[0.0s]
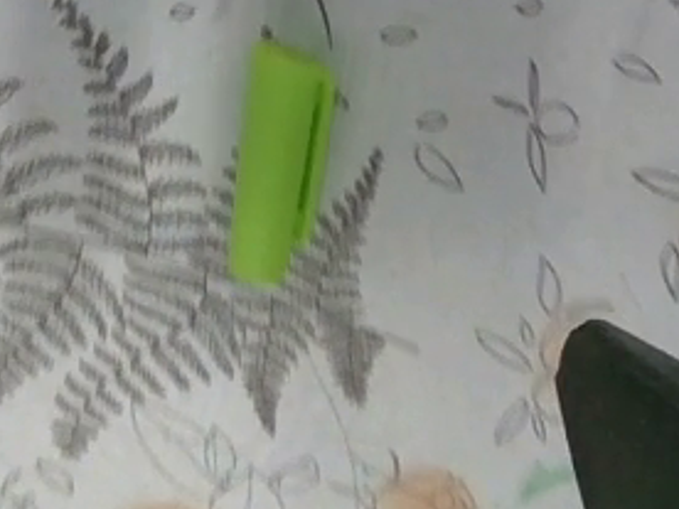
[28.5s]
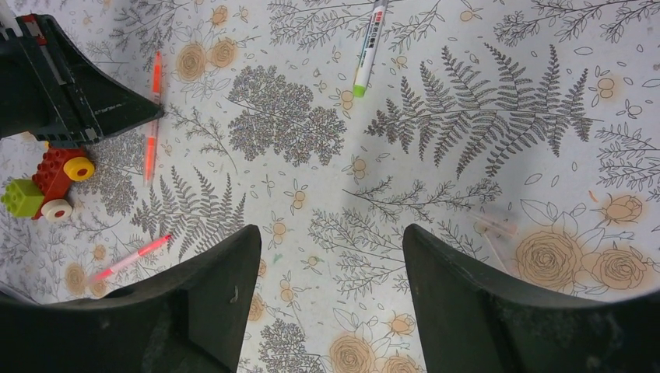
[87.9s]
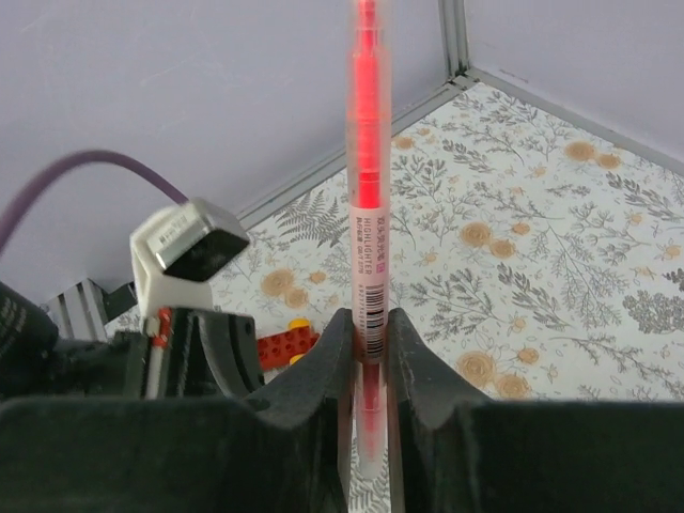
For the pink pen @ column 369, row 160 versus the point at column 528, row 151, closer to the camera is the pink pen @ column 369, row 160.
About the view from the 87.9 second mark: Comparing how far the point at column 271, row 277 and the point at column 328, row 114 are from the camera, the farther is the point at column 328, row 114.
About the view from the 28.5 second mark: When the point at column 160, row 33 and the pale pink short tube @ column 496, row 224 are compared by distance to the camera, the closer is the pale pink short tube @ column 496, row 224.
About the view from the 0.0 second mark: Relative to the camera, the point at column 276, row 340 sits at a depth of 20.0 centimeters.
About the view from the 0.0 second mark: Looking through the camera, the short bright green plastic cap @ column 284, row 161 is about 18.0 centimeters away.
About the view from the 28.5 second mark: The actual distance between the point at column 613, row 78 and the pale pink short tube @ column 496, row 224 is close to 12.3 centimeters.
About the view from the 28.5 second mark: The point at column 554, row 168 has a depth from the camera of 23.2 centimeters.
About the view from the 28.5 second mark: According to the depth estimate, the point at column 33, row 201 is 38.1 centimeters from the camera.
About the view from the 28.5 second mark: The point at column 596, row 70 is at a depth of 22.4 centimeters.
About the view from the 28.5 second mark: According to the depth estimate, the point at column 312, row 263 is 29.8 centimeters from the camera.
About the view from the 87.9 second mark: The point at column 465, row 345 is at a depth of 49.1 centimeters.
